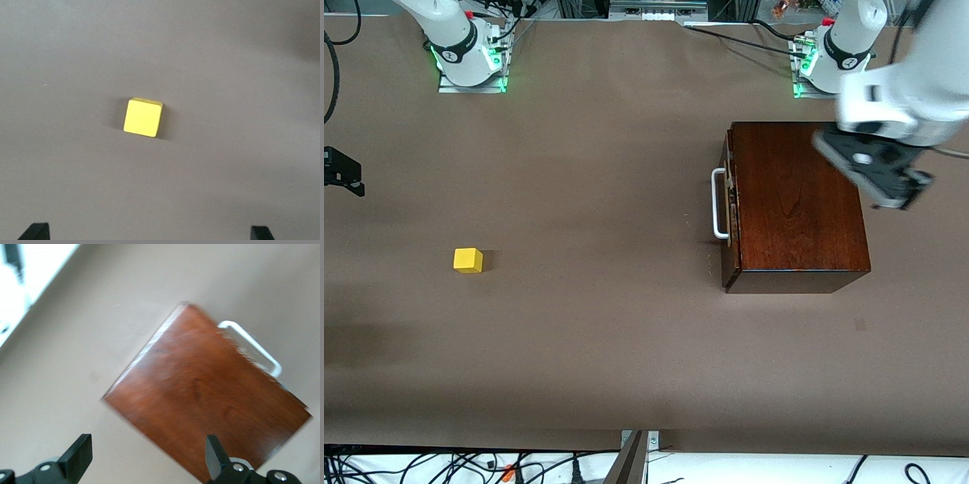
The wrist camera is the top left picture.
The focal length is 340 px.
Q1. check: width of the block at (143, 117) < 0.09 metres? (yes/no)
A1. yes

